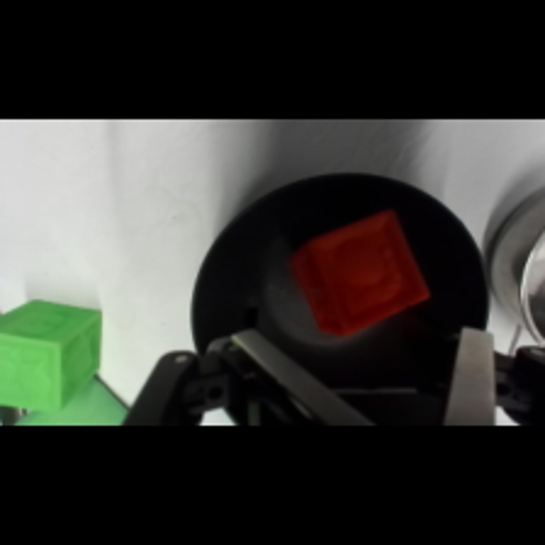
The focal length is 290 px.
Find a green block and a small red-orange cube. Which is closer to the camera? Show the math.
Green block: at (47, 351), depth ~ 19.4 cm
Small red-orange cube: at (356, 276), depth ~ 16.6 cm
Depths: 16.6 < 19.4
Closer: small red-orange cube
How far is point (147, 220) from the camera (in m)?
0.22
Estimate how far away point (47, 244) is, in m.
0.23
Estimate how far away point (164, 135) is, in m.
0.20
